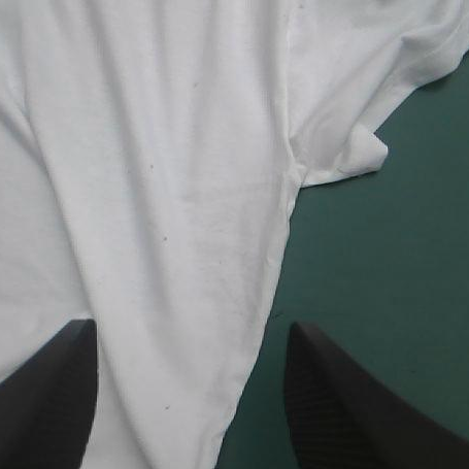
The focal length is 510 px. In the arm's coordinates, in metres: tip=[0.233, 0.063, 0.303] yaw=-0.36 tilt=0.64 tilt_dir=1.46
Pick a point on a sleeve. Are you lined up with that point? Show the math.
Sleeve: at (398, 57)
Going straight down, the gripper lands at: (245, 358)
Gap right in the image ≈ 0.112 m
Gap up in the image ≈ 0.213 m
Image right, in the arm's axes = (cos(yaw), sin(yaw)) = (cos(-0.36), sin(-0.36)) = (0.936, -0.352)
Image up, in the arm's axes = (-sin(yaw), cos(yaw)) = (0.352, 0.936)
Move = gap right × image right + gap up × image up = 0.112 × (0.936, -0.352) + 0.213 × (0.352, 0.936) = (0.180, 0.160) m
New position = tip + move = (0.233, 0.063) + (0.180, 0.160) = (0.413, 0.223) m
Distance to move = √(0.180² + 0.160²) = 0.241 m
Lined up (within 0.02 m)? 0.241 ≥ 0.02, so no
